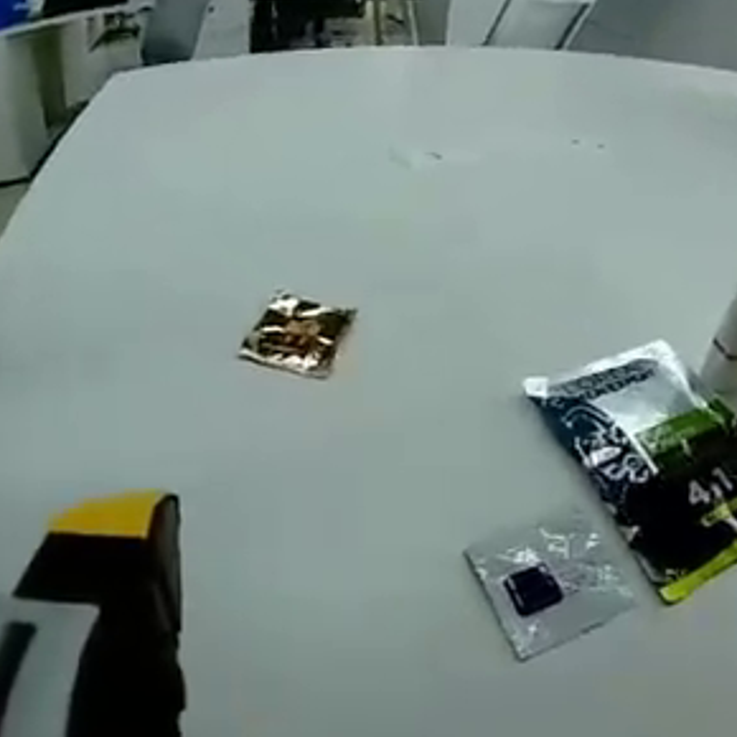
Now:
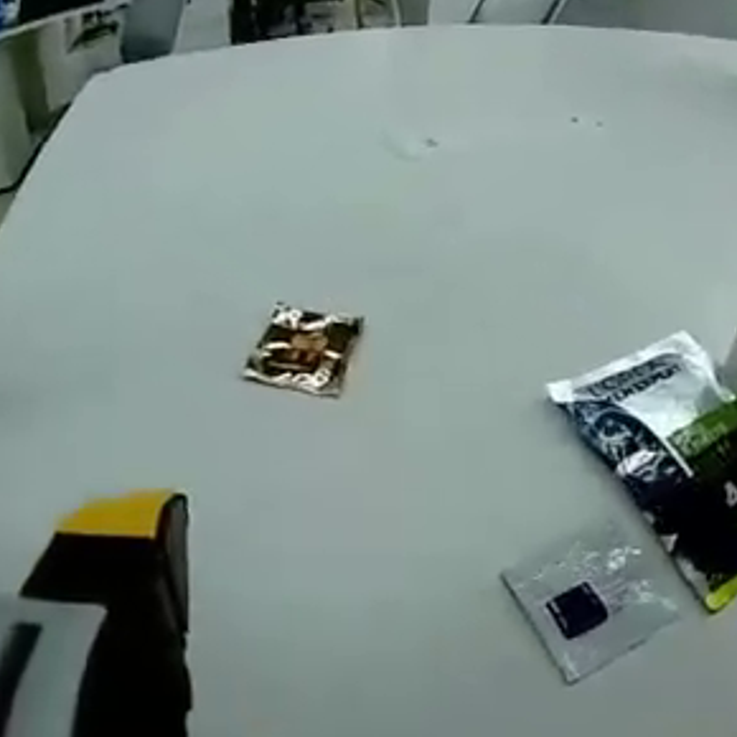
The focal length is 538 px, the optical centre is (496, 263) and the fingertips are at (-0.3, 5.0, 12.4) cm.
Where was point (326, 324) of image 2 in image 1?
[320, 312]
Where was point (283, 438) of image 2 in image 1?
[273, 417]
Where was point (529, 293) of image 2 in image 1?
[515, 297]
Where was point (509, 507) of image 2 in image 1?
[478, 490]
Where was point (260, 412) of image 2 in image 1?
[252, 392]
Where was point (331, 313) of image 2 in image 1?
[325, 304]
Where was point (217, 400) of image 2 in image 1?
[212, 380]
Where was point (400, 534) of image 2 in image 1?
[372, 509]
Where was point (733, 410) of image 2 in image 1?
[704, 415]
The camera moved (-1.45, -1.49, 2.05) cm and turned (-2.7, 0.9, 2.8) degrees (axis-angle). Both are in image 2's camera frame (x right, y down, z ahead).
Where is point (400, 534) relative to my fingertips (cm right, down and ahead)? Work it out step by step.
Match in image 1: (372, 509)
Lens distortion: too large to triangulate
Depth by eye ≈ 22.9 cm
Right of the camera ≈ -4.6 cm
Down from the camera ≈ 12.9 cm
Offset = (right, down, depth) - fingertips = (-4.6, 12.9, 22.9) - (-0.3, 5.0, 12.4) = (-4.3, 7.9, 10.5) cm
Would the fingertips close on that exact spot? no
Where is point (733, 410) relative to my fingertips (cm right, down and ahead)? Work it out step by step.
Match in image 1: (704, 415)
Lens distortion: too large to triangulate
Depth by eye ≈ 29.9 cm
Right of the camera ≈ 14.6 cm
Down from the camera ≈ 9.0 cm
Offset = (right, down, depth) - fingertips = (14.6, 9.0, 29.9) - (-0.3, 5.0, 12.4) = (14.9, 4.0, 17.5) cm
Would the fingertips close on that exact spot? no
